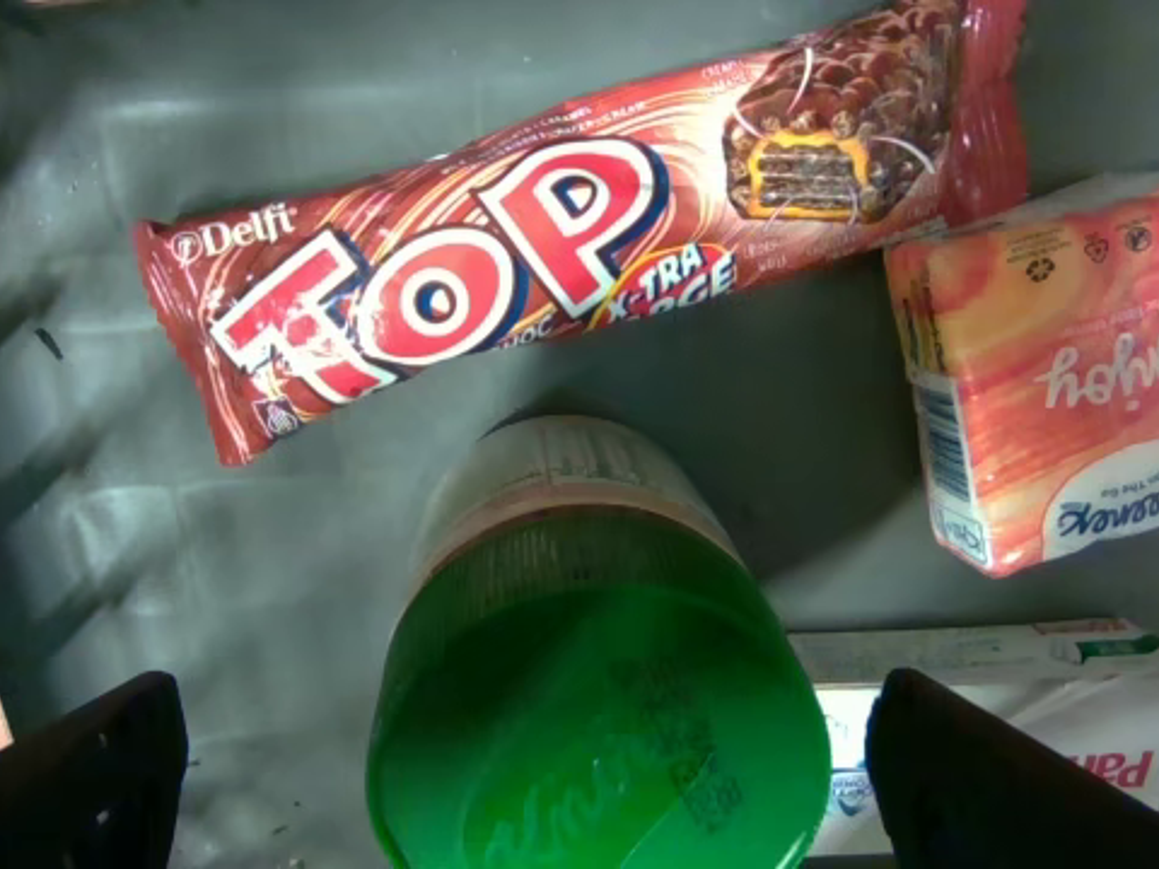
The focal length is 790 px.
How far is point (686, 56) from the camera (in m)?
0.158
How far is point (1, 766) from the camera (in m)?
0.067
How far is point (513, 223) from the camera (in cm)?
14.8
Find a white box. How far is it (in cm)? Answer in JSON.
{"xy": [1085, 684], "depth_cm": 18.0}
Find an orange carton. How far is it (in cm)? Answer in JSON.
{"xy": [1058, 315], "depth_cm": 14.8}
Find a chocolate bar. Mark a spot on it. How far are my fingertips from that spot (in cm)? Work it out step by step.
Where the fingertips would meet: pixel (520, 712), depth ≈ 9.5 cm
Chocolate bar: pixel (839, 121), depth ≈ 15.0 cm
Ahead = object depth − fingertip depth = 15.0 − 9.5 = 5.5 cm
Right of the fingertips ≈ 6.1 cm
Down from the fingertips ≈ -9.4 cm
Straight-line distance = √(ahead² + right² + down²) = √(5.5² + 6.1² + (-9.4)²) = 12.5 cm
